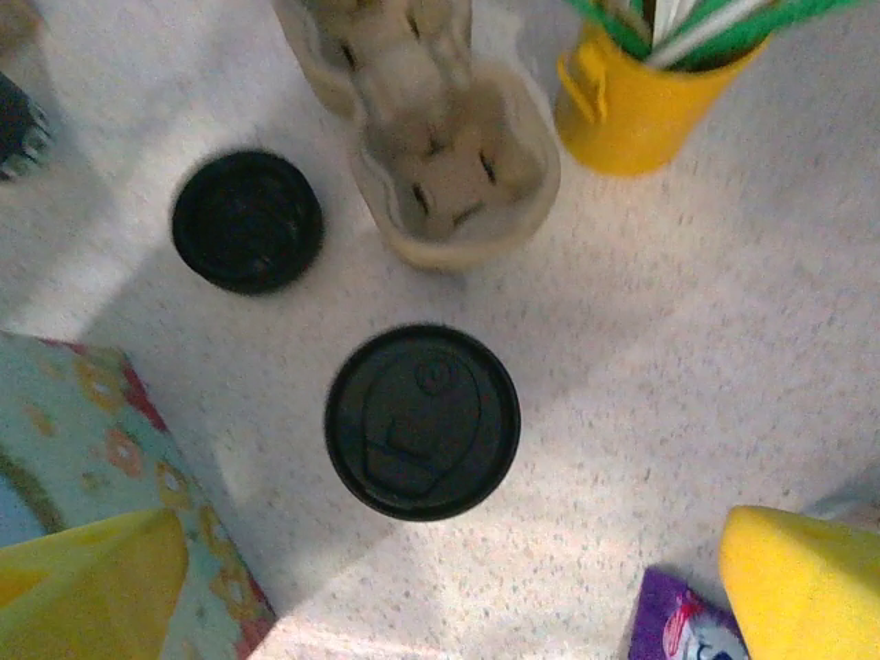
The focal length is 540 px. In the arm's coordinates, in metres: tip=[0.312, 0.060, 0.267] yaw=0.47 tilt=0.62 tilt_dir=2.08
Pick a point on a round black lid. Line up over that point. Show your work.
Round black lid: at (422, 420)
Going straight down, the gripper lands at: (457, 470)
Gap right in the image ≈ -0.014 m
Gap up in the image ≈ 0.021 m
Image right, in the arm's axes = (cos(yaw), sin(yaw)) = (cos(0.47), sin(0.47)) = (0.892, 0.453)
Image up, in the arm's axes = (-sin(yaw), cos(yaw)) = (-0.453, 0.892)
Move = gap right × image right + gap up × image up = -0.014 × (0.892, 0.453) + 0.021 × (-0.453, 0.892) = (-0.022, 0.012) m
Target = tip + move = (0.312, 0.060) + (-0.022, 0.012) = (0.290, 0.072) m
Distance to move = √((-0.022)² + 0.012²) = 0.025 m
Lined up before moving (within 0.02 m)? 0.025 ≥ 0.02, so no
